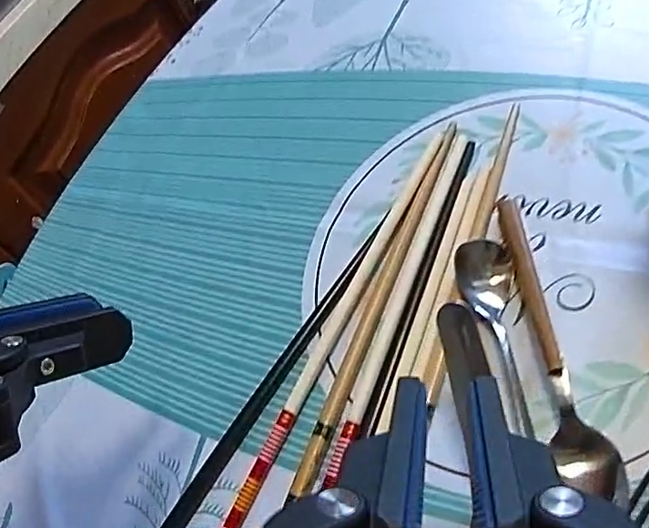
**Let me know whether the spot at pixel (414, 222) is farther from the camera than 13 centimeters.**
yes

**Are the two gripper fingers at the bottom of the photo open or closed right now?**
The gripper is open, with a gap between its two fingers.

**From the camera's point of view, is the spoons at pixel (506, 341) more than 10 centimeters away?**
yes

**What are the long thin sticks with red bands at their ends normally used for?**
They are chopsticks, normally used for picking up food when eating.

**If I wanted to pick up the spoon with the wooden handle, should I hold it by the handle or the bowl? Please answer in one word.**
Handle

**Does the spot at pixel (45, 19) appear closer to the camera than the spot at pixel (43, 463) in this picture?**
no

